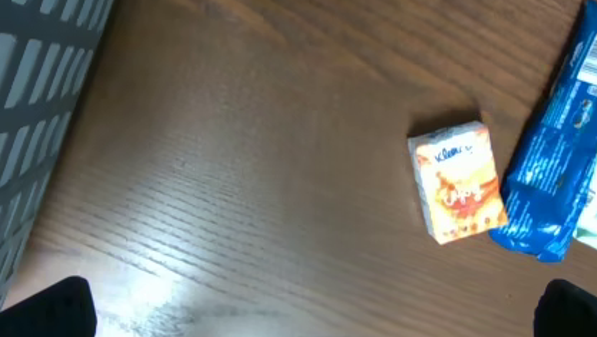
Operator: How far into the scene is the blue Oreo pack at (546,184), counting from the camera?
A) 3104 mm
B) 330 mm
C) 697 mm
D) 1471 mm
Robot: B) 330 mm
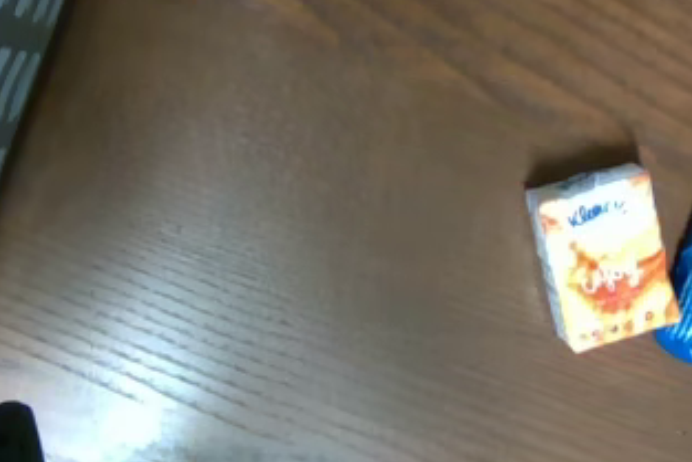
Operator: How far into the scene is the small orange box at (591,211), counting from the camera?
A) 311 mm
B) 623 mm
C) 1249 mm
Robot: A) 311 mm
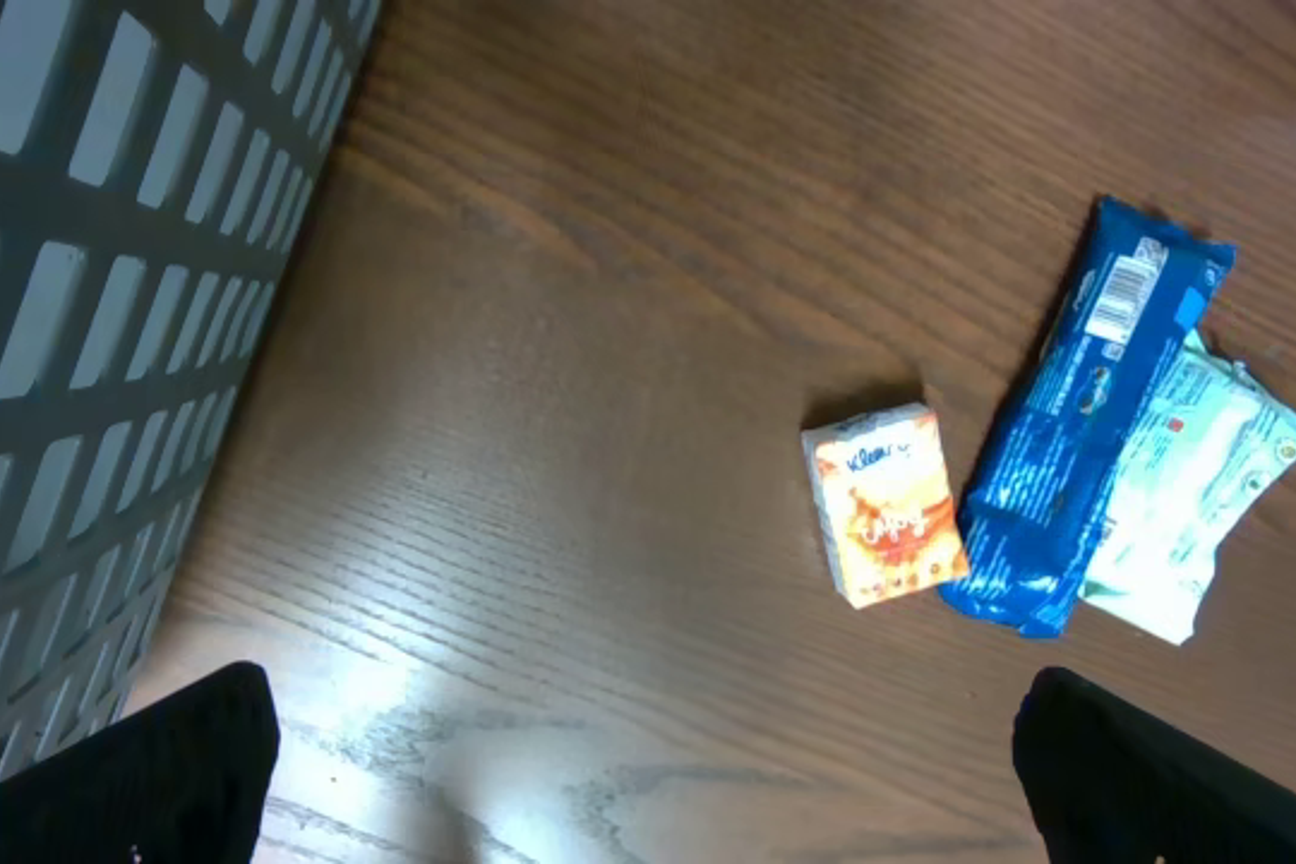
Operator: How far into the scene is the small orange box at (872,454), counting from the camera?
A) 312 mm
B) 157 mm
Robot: A) 312 mm
